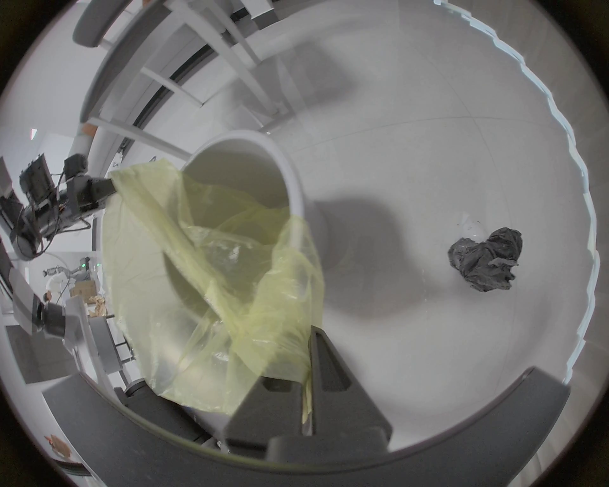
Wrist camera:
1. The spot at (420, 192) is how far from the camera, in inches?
From the lens, the spot at (420, 192) is about 11.5 inches away.
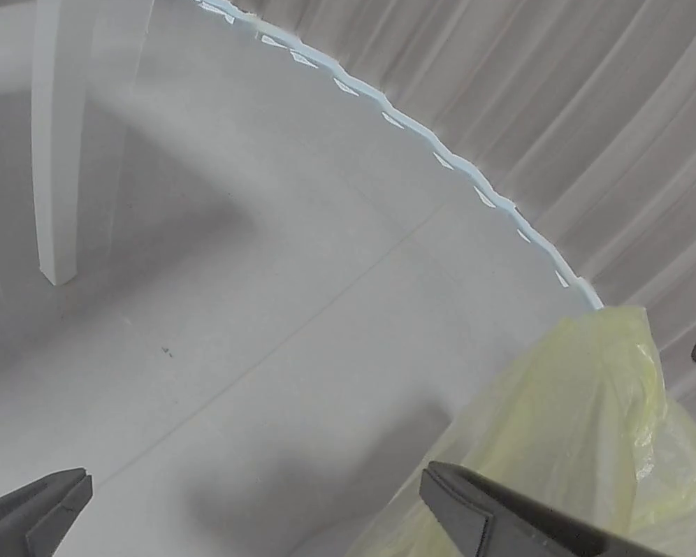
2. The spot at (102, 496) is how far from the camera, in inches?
From the lens, the spot at (102, 496) is about 7.3 inches away.
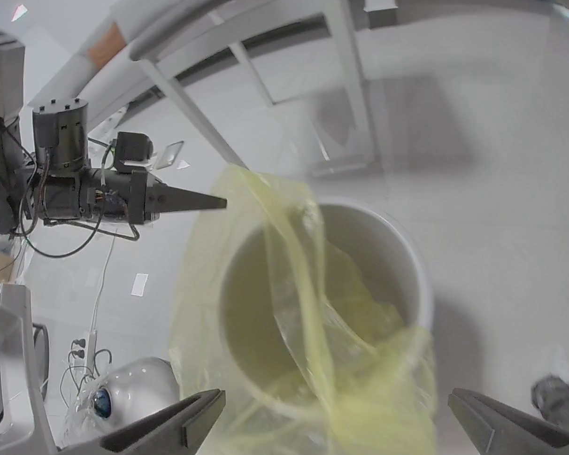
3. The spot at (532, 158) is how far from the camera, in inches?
From the lens, the spot at (532, 158) is about 15.4 inches away.
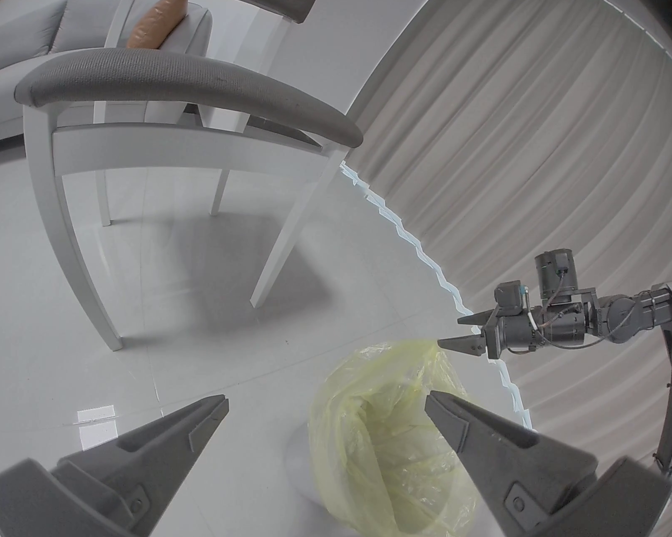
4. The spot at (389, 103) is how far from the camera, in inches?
From the lens, the spot at (389, 103) is about 59.9 inches away.
